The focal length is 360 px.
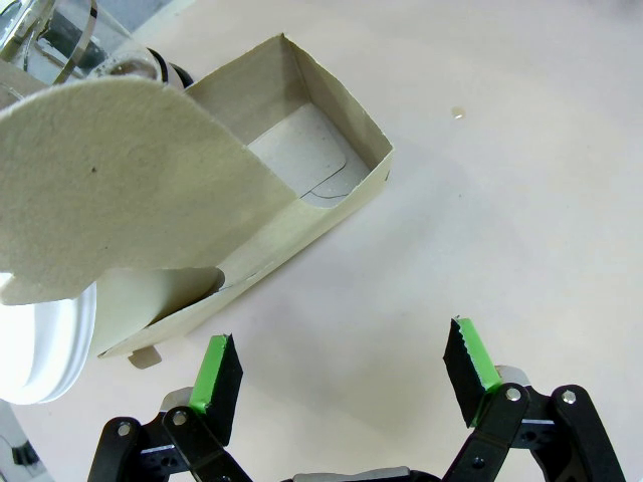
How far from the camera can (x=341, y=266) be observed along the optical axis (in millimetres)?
241

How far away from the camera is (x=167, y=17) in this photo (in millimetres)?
275

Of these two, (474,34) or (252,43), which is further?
(252,43)

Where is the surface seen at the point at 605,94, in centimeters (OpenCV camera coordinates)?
(23.6, -12.6, 21.6)

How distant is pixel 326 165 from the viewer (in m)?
0.245

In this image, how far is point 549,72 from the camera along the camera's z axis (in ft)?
0.738

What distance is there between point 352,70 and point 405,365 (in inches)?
8.35

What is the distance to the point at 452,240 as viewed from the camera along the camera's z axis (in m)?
0.231

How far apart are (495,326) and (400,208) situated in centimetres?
10.4

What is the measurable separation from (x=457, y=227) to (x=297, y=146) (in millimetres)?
123

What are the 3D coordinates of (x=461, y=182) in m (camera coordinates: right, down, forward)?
(0.095, -0.043, 0.232)

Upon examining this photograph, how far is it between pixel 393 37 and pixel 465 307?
0.674 feet

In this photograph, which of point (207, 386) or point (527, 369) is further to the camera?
point (527, 369)

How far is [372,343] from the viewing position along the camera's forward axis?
0.771 feet

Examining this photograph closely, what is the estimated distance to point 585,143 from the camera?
219mm

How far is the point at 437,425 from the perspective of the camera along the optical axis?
8.86 inches

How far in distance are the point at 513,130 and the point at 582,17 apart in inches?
6.30

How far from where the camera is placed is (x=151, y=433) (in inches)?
3.55

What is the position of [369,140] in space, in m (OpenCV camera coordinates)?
(0.028, -0.061, 0.203)

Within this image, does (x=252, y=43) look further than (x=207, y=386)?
Yes

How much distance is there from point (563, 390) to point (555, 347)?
16.9 cm
